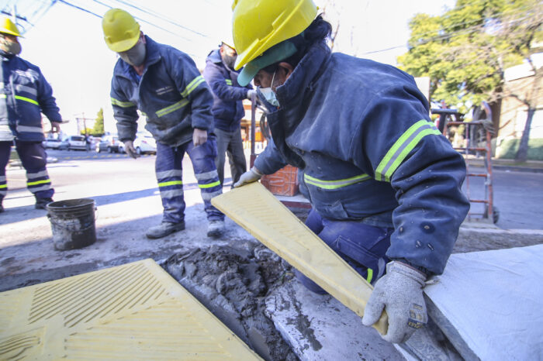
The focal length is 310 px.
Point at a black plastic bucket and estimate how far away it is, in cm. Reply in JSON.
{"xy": [72, 223], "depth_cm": 160.2}
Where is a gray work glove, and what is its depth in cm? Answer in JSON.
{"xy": [398, 302], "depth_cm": 71.6}
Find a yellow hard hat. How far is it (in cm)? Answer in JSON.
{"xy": [119, 30], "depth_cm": 154.9}
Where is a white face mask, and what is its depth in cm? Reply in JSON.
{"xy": [270, 93], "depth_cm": 109.0}
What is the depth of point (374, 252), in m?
1.010
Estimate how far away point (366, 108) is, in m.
0.834
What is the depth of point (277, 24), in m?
0.951
